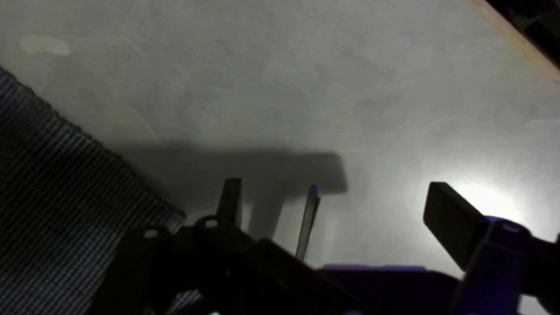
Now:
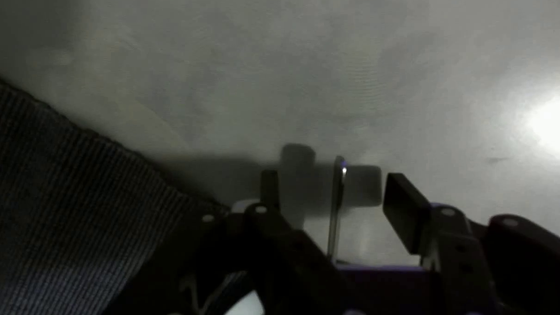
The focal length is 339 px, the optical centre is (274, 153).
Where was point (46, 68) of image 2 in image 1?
[40, 55]
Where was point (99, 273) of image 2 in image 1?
[40, 279]
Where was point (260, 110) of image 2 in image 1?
[246, 133]
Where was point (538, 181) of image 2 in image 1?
hidden
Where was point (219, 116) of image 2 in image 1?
[206, 133]
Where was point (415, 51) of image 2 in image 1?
[382, 106]
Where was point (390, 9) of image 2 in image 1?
[367, 69]
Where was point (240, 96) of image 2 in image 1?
[230, 118]
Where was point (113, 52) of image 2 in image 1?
[116, 54]
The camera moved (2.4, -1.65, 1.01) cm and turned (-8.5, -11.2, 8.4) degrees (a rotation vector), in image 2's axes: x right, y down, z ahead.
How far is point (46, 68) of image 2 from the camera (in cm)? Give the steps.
Match in image 1: (40, 55)
Lens distortion: small
Corrected for the turn = (40, 55) rotated by (8.5, 11.2, -8.4) degrees = (105, 41)
Disparity in x = 105 − 46 = 59 px
Pixels from centre = 105 − 274 = -169 px
Depth = (focal length × move right − pixels from centre × move ahead) / disparity = (339 × 2.4 − (-169) × 1.01) / 59 = (813.6 − (-170.69)) / 59 = 984.29 / 59 = 16.7 cm
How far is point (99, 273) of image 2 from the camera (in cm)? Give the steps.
Match in image 1: (40, 279)
Lens distortion: small
Corrected for the turn = (40, 279) rotated by (8.5, 11.2, -8.4) degrees = (149, 239)
Disparity in x = 149 − 99 = 50 px
Pixels from centre = 149 − 274 = -125 px
Depth = (focal length × move right − pixels from centre × move ahead) / disparity = (339 × 2.4 − (-125) × 1.01) / 50 = (813.6 − (-126.25)) / 50 = 939.85 / 50 = 18.8 cm
